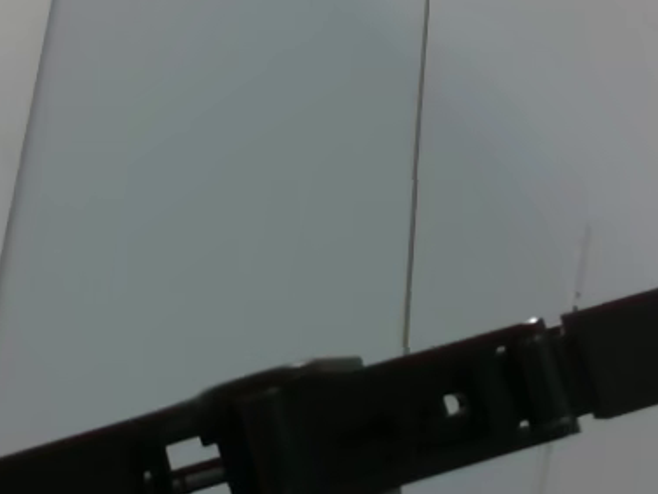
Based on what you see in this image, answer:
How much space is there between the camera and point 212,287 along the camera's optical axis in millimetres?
708

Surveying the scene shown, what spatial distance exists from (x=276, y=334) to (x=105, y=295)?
0.171 meters

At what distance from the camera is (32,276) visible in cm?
82.6

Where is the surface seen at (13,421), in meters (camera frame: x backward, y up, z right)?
(-0.783, -0.132, -0.238)

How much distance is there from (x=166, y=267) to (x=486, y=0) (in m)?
0.278

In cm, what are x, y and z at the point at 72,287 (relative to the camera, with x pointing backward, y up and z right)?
(-79.3, -3.1, -19.5)

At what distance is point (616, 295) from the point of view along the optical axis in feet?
1.788

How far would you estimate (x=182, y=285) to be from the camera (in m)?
0.725

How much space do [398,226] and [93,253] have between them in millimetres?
271

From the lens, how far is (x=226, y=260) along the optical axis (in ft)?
2.323

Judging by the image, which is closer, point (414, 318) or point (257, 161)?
point (414, 318)

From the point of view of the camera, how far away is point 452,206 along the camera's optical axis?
619 millimetres

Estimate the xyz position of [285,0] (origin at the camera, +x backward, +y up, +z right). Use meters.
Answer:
(-0.759, 0.176, -0.031)

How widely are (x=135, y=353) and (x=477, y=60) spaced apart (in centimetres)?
30.3

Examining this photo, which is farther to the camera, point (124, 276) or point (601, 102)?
point (124, 276)

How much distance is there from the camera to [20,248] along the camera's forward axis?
848 millimetres

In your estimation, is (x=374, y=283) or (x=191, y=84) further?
(x=191, y=84)

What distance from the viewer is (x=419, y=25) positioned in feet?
2.233

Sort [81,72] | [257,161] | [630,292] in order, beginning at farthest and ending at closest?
1. [81,72]
2. [257,161]
3. [630,292]

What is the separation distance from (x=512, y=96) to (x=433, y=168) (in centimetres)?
6.0

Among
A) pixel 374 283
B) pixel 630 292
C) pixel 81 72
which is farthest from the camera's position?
pixel 81 72

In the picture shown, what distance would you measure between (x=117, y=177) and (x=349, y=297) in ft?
0.840

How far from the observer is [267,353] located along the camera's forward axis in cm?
66.0
